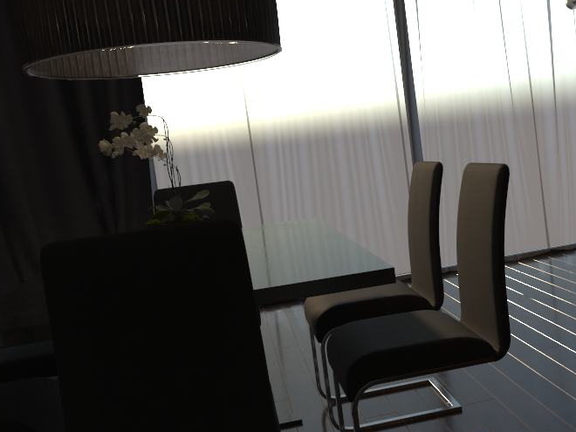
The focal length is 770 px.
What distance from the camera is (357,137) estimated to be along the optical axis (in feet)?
18.1

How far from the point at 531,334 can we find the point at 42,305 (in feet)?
8.24

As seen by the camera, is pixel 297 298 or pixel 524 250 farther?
pixel 524 250

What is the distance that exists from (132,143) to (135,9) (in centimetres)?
49

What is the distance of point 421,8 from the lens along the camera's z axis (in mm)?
5530

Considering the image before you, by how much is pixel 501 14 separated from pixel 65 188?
10.8 feet

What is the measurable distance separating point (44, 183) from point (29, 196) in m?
0.12

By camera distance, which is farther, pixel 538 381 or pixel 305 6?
pixel 305 6

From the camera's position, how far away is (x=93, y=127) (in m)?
5.01

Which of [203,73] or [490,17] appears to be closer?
[203,73]

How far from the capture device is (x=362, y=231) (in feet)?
18.2

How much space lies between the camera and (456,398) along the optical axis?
3067mm

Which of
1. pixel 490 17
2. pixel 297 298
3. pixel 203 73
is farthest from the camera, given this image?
pixel 490 17

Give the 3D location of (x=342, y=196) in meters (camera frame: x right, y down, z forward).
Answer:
(0.39, -0.14, 5.54)

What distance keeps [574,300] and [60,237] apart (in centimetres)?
317

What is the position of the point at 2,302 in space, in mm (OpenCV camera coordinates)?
(-769, 234, 2259)

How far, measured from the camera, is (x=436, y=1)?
5523mm

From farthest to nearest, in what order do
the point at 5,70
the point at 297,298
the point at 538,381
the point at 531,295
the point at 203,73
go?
the point at 203,73, the point at 5,70, the point at 531,295, the point at 538,381, the point at 297,298

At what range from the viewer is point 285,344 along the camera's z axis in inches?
172

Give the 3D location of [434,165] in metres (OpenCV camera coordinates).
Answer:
(0.56, -0.19, 2.90)

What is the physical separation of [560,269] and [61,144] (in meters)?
3.40

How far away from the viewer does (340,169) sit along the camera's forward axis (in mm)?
5508

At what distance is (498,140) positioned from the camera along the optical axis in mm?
5692
